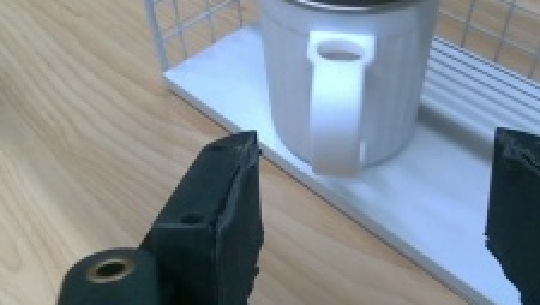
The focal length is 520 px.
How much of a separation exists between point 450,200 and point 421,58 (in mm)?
76

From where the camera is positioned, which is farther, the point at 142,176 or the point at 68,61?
the point at 68,61

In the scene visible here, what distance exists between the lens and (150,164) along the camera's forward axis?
1.022 feet

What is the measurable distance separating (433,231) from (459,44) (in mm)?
176

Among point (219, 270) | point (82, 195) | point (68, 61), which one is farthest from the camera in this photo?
point (68, 61)

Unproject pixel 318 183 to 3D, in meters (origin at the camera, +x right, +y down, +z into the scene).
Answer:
(0.026, 0.016, 0.277)

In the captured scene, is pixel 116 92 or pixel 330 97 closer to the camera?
pixel 330 97

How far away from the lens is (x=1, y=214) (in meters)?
0.295

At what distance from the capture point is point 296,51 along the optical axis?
0.738 feet

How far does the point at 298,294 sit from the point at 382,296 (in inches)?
1.56

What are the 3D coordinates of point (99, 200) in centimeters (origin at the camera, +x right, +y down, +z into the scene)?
(-9.1, 2.6, 29.7)

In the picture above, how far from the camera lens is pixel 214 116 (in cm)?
32.1

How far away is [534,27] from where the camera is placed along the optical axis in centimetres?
37.8

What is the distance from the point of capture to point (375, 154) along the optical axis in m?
0.268

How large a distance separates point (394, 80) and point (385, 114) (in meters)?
0.021

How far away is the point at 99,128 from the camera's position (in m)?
0.335

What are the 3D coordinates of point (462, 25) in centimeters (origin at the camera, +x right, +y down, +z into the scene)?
(14.7, -9.7, 38.1)

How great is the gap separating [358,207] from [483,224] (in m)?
0.062

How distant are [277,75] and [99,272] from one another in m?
0.189

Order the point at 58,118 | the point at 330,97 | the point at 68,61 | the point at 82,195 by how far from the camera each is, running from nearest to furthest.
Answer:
the point at 330,97
the point at 82,195
the point at 58,118
the point at 68,61

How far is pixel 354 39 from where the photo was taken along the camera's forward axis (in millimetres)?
203

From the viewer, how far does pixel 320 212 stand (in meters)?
0.279

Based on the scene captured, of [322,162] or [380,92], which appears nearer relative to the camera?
[322,162]
